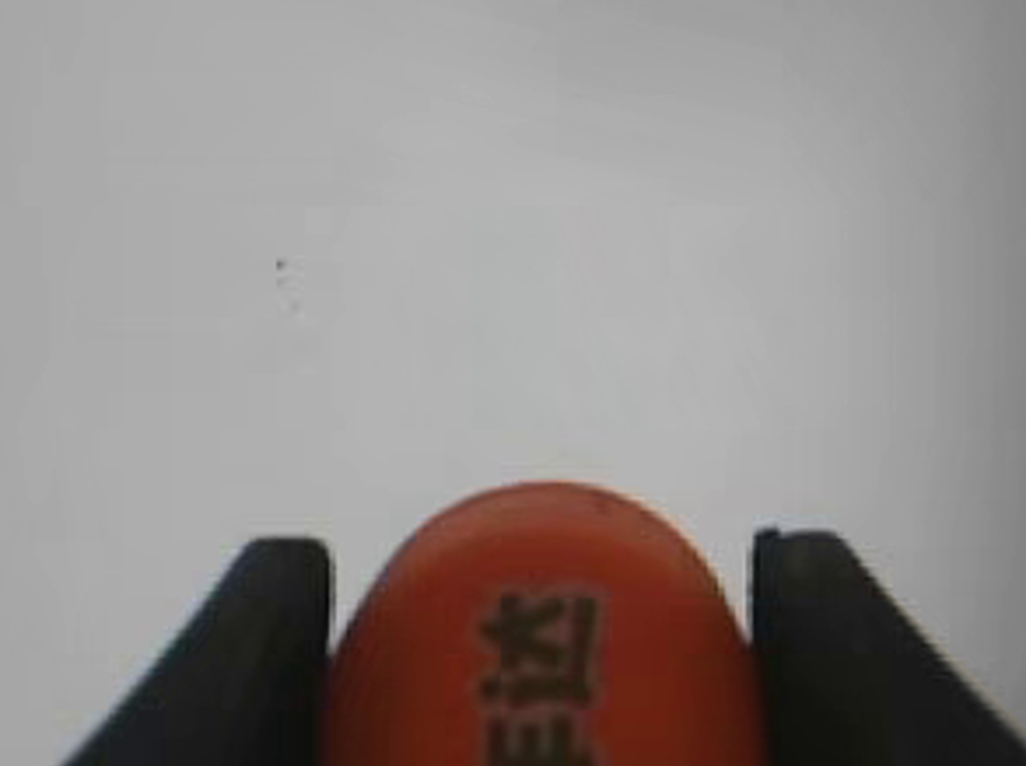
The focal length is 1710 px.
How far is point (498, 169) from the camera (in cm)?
24.5
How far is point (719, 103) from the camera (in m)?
0.239
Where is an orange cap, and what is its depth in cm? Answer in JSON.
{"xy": [541, 732], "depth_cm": 10.0}
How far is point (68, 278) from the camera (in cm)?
25.9
